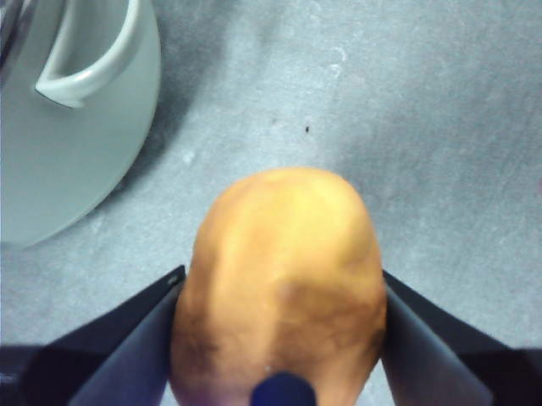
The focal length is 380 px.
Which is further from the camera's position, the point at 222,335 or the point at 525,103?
the point at 525,103

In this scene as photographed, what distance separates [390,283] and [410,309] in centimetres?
1.8

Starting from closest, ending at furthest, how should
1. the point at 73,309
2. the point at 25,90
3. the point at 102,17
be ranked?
1. the point at 25,90
2. the point at 102,17
3. the point at 73,309

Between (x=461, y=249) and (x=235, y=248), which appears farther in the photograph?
(x=461, y=249)

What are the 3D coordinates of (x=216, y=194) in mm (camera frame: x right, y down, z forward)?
(-44, -6, 272)

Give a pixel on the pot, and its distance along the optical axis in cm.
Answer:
(85,63), 17.1 cm

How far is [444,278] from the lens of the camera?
9.82 inches

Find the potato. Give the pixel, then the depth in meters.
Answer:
(279, 278), 0.084 meters

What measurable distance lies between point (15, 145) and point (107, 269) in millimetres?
131

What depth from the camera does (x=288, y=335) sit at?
0.083 m

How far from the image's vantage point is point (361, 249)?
0.315ft

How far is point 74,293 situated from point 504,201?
30.1 cm

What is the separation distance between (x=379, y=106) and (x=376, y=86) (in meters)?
0.015

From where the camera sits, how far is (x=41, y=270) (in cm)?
27.9

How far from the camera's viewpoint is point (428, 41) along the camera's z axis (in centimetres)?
26.5

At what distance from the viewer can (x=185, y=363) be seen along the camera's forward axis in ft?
0.306

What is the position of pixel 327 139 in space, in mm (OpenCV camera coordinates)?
(35, -43, 266)

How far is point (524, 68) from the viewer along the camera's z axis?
0.256m

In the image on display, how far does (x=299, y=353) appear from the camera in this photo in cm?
8.4
